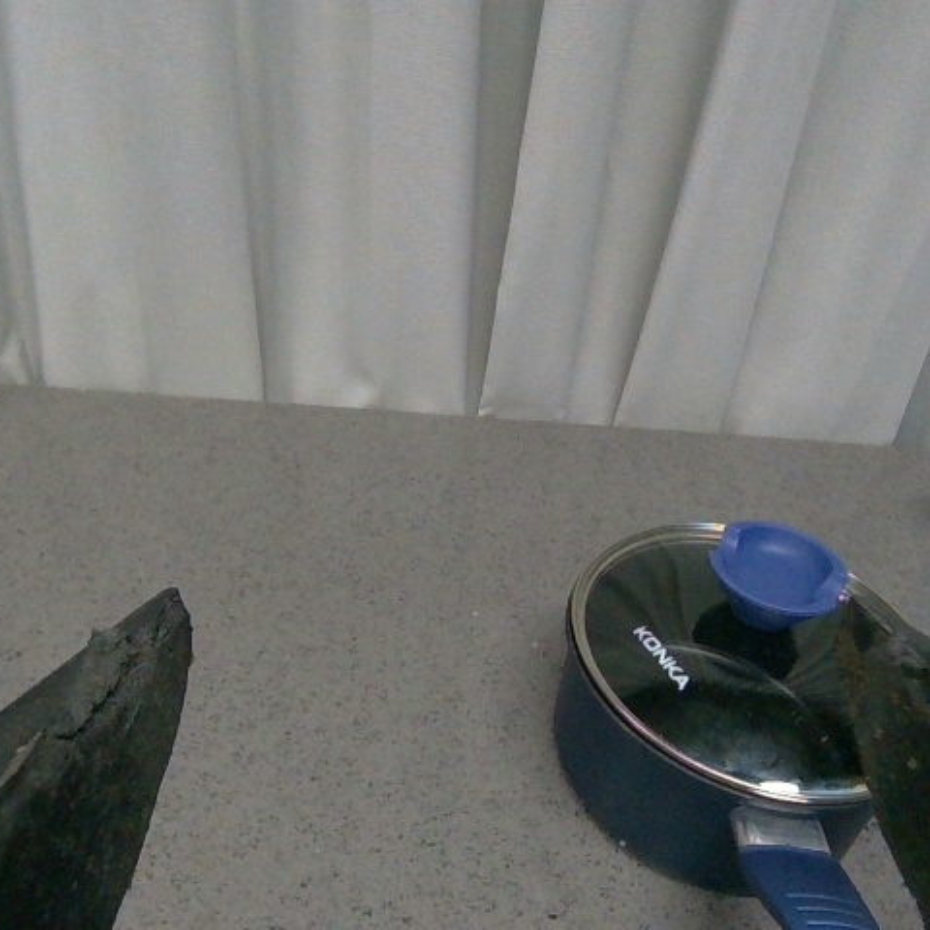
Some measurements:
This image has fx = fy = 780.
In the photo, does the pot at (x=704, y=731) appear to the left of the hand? no
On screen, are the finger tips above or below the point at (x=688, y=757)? above
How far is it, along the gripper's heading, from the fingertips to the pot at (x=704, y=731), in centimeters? 14.7 cm
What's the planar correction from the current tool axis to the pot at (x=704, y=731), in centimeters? right 10.3 cm / down 18.6 cm
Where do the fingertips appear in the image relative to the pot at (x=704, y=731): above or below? above
